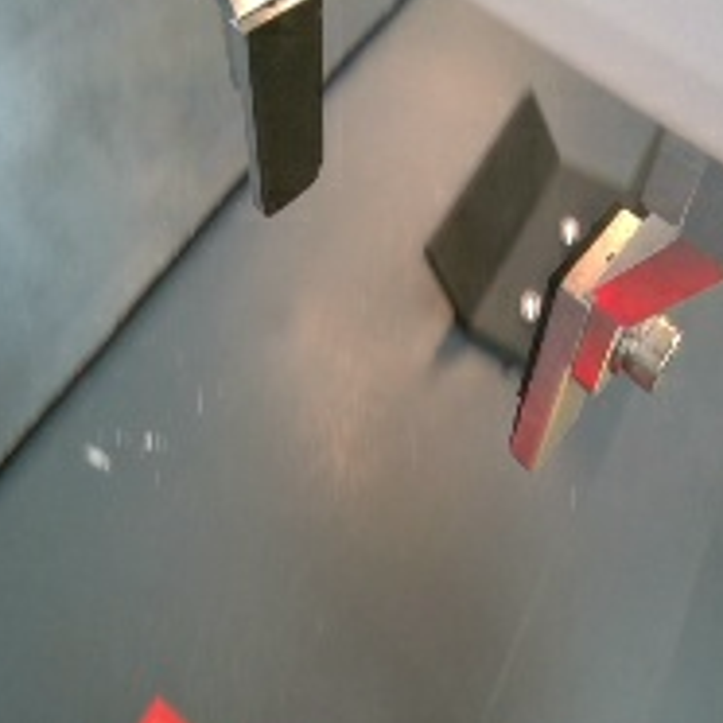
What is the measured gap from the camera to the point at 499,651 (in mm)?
257

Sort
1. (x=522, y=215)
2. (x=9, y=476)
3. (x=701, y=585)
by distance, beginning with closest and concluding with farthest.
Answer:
(x=701, y=585), (x=9, y=476), (x=522, y=215)

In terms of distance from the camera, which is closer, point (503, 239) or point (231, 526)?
point (231, 526)

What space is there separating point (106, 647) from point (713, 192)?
276 millimetres

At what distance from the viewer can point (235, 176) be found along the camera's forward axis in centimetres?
40.7

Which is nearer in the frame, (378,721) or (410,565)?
(378,721)

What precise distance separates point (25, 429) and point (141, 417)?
0.063 meters

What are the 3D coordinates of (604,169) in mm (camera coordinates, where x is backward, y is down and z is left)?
(-390, -91, -154)

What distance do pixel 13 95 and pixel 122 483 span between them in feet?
0.570

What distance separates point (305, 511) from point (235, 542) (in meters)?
0.036

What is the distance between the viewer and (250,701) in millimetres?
257

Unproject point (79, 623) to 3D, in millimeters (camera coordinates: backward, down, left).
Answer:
(-280, 93, 133)

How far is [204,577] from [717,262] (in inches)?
9.76

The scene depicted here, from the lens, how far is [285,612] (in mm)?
274

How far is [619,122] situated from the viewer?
40.8 cm

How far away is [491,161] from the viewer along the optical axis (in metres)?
0.349

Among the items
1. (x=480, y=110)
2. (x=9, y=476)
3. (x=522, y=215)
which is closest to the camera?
(x=9, y=476)

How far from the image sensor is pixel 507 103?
1.407 feet

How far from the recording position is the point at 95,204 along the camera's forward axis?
357 mm

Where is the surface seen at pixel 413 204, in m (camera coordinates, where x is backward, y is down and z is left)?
(-0.391, -0.074, -0.033)

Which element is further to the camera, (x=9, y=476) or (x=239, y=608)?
(x=9, y=476)

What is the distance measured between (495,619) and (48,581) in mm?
214

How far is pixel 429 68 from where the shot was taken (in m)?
0.456
